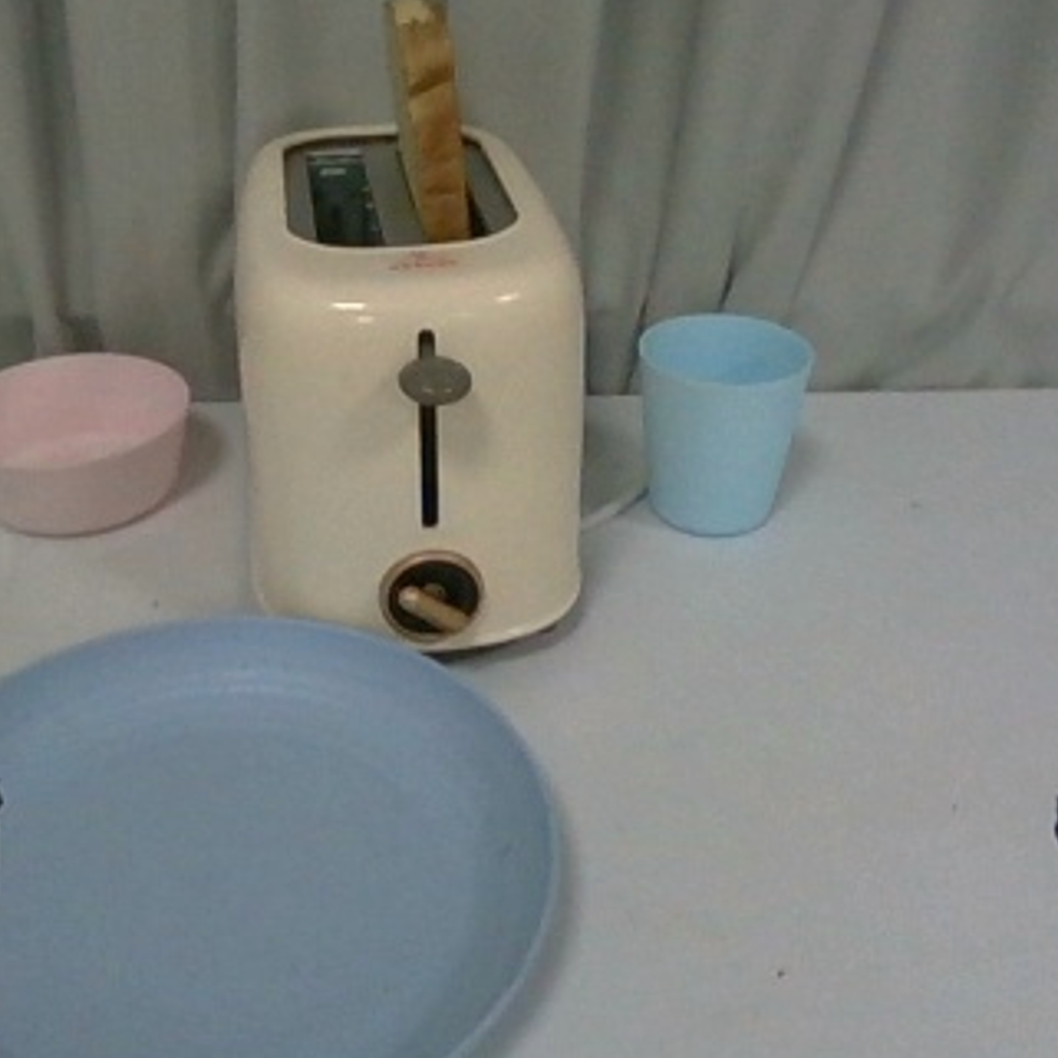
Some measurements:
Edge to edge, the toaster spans 12.5 cm.
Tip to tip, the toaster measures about 18.1 cm.
